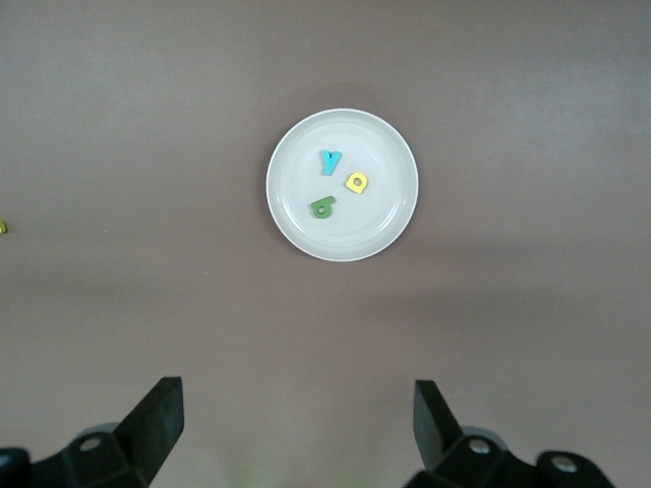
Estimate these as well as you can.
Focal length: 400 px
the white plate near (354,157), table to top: 18 mm
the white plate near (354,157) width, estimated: 197 mm
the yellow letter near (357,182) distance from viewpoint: 531 mm
